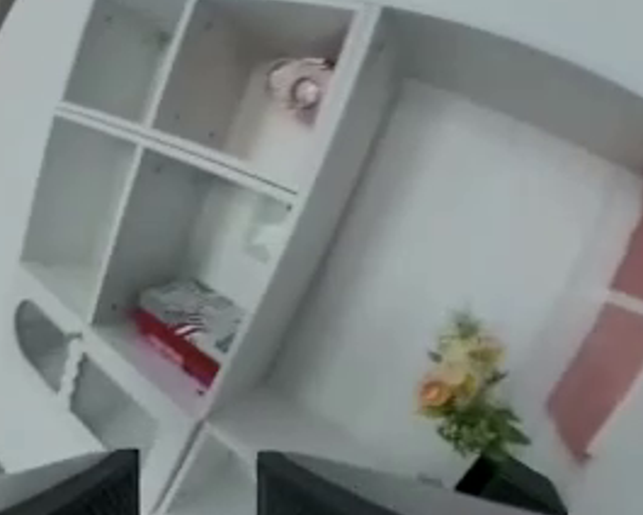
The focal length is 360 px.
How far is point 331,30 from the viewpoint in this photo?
54.3cm

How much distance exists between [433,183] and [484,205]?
9.7 centimetres

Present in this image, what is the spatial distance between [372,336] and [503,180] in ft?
1.20

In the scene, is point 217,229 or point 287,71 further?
point 217,229

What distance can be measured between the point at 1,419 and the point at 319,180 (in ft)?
5.57

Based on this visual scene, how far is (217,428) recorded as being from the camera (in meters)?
0.56

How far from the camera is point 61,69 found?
3.010ft

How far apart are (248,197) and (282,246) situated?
29.3 cm

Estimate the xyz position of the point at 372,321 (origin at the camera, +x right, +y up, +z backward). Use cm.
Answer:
(10.0, -12.3, -72.4)

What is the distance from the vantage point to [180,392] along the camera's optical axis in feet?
1.92

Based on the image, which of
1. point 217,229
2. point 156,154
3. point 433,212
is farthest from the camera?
point 217,229

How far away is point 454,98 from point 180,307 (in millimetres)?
648

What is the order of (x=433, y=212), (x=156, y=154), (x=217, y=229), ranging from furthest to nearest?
(x=217, y=229), (x=433, y=212), (x=156, y=154)

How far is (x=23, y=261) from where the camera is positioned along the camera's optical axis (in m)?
0.69

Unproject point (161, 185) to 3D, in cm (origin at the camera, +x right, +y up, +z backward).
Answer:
(-30.2, 14.3, -65.2)

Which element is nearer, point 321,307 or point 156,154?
point 156,154

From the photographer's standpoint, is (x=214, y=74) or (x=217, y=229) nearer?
(x=214, y=74)

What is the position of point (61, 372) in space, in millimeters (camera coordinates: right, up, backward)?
(-589, -278, -681)

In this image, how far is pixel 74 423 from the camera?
2.071 feet

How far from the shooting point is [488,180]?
660 millimetres

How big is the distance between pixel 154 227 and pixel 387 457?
673 mm

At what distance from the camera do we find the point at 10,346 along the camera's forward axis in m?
0.70

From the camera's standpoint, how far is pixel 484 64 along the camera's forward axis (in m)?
0.51
